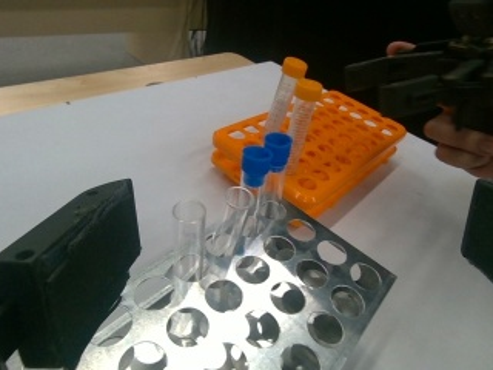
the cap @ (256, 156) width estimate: 0.014 metres
